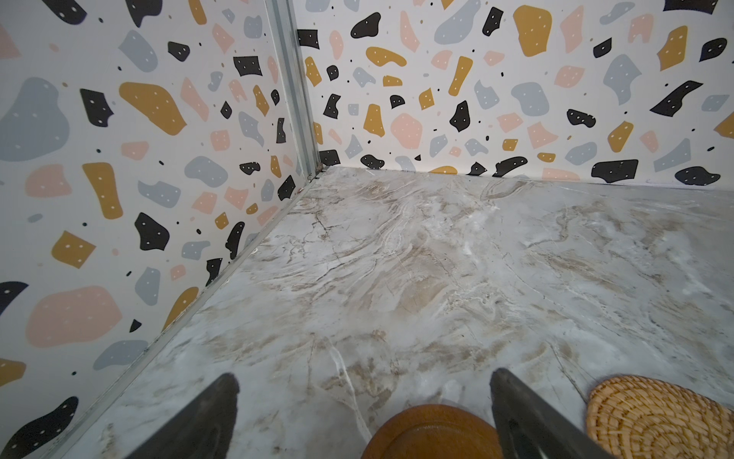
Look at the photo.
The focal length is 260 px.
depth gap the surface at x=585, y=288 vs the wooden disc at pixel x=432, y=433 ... 0.08m
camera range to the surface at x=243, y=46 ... 0.37m
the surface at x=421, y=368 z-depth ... 0.20m
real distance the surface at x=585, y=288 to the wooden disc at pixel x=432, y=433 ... 0.20m
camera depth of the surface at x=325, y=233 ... 0.35m
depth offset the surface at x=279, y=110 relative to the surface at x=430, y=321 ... 0.22m
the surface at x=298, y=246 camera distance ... 0.33m
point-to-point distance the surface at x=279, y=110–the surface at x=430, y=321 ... 0.41m
